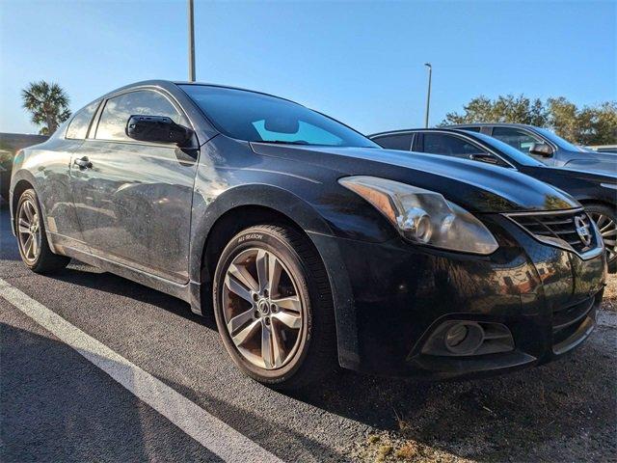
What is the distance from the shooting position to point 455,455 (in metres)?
1.83

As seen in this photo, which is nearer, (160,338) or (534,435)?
(534,435)

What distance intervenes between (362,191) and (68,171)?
2.61 meters

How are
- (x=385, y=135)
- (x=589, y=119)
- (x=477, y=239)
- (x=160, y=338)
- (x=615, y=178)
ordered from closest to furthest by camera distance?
(x=477, y=239) → (x=160, y=338) → (x=615, y=178) → (x=385, y=135) → (x=589, y=119)

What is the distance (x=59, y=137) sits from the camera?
4.15 meters

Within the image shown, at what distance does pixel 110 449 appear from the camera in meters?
1.85

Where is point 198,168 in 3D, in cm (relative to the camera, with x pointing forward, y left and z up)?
(262, 60, 34)

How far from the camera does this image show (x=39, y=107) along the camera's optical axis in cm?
3088

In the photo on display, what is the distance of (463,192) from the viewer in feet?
6.61

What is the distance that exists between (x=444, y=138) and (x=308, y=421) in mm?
4642

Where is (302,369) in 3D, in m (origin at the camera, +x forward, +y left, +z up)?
(2.13, 0.03, -0.61)

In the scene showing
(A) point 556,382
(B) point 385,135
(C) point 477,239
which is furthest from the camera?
(B) point 385,135

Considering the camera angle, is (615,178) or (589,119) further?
(589,119)

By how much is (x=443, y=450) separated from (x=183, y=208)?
1742mm

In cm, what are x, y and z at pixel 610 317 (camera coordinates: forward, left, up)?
(348, -219, -62)

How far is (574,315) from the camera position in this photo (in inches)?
83.1

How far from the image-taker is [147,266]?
2.94m

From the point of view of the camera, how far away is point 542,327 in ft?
6.21

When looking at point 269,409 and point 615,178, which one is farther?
point 615,178

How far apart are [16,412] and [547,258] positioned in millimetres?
2330

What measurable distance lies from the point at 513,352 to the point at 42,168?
3.81 m

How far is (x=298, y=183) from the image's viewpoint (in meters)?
2.17

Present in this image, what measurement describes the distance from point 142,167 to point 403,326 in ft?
6.30
